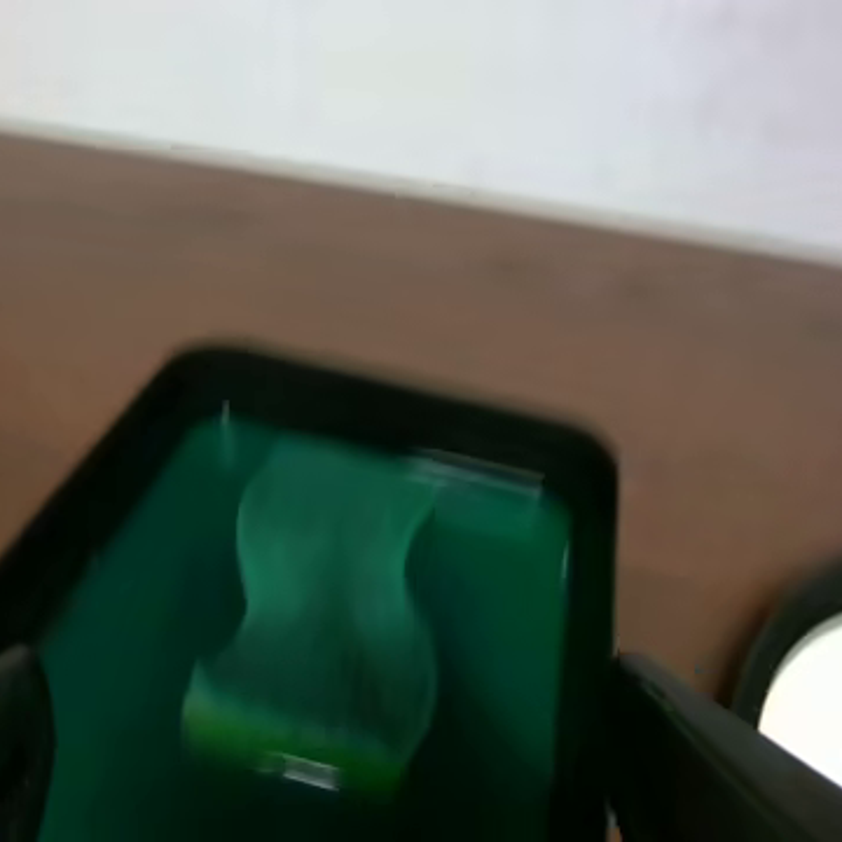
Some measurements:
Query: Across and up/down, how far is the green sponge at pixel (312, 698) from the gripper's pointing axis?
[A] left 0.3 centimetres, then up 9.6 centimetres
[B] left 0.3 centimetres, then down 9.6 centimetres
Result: [B] left 0.3 centimetres, then down 9.6 centimetres
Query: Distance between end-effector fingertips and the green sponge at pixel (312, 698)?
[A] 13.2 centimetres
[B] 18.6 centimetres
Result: [A] 13.2 centimetres
